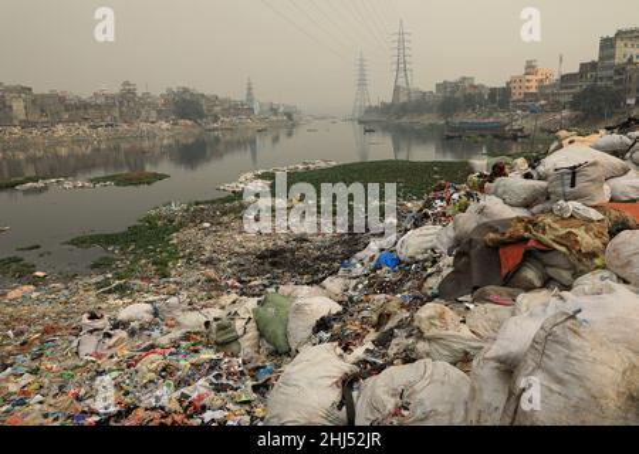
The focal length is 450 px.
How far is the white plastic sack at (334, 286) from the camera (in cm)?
493.0
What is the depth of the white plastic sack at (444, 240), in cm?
459.6
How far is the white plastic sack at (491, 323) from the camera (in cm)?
268.9
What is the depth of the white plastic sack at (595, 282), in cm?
260.6
